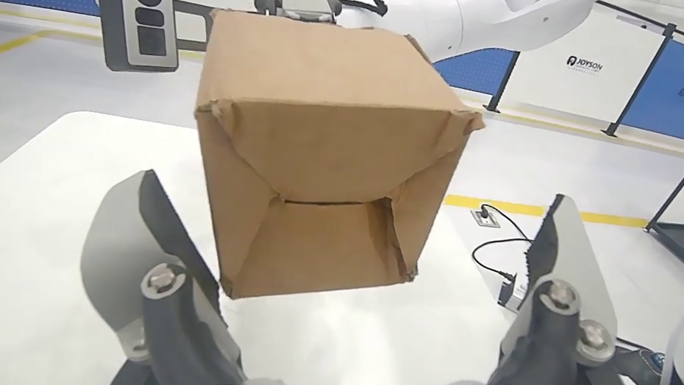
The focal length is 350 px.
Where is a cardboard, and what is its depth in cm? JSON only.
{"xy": [334, 137], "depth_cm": 10.6}
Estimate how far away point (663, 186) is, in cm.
270.3
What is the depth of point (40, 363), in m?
0.24
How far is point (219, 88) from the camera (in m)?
0.10
